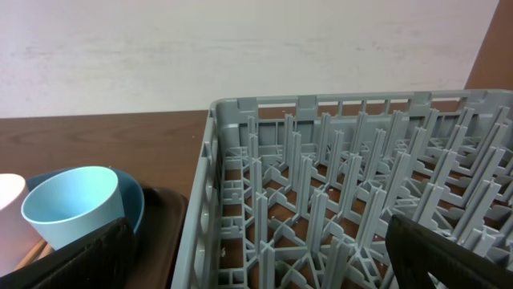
(1) To put the brown tray at pixel (x=166, y=203) dead centre, is aiming the camera a bit more to the left the correct fix?
Solution: yes
(2) If I push the light blue cup from its left side, will it move away from the centre or toward the centre of the photo?
Solution: toward the centre
